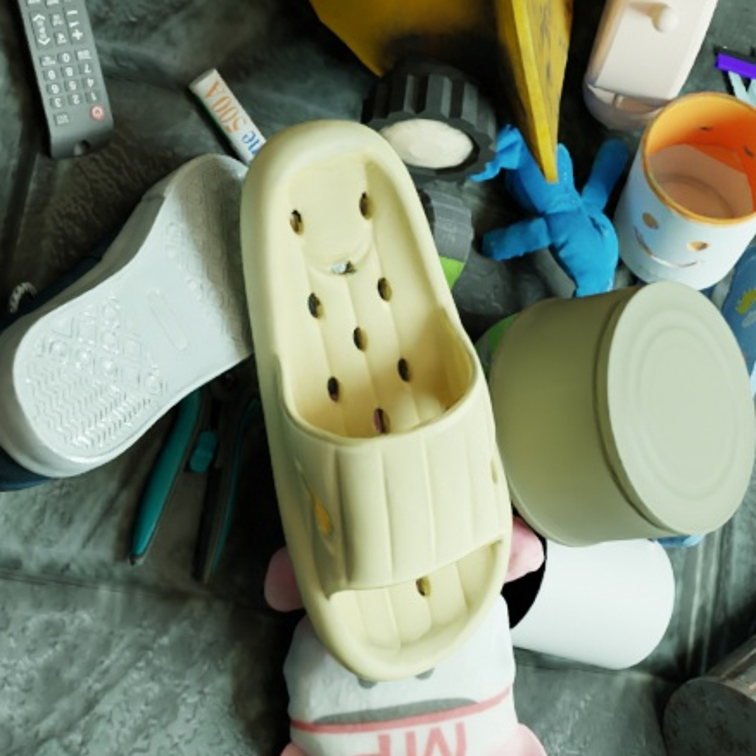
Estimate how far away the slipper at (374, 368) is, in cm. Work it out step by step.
Edge pixels: (314, 120), (424, 672)
Physical size across the line of sight ~ 25.3 cm
Size in the image = sqrt((424 - 314)**2 + (672 - 120)**2) = 563 px
Focal length ~ 1580 px
Distance from the camera = focal length * physical size / size in the image = 1580 * 25.3 / 563 = 71.0 cm
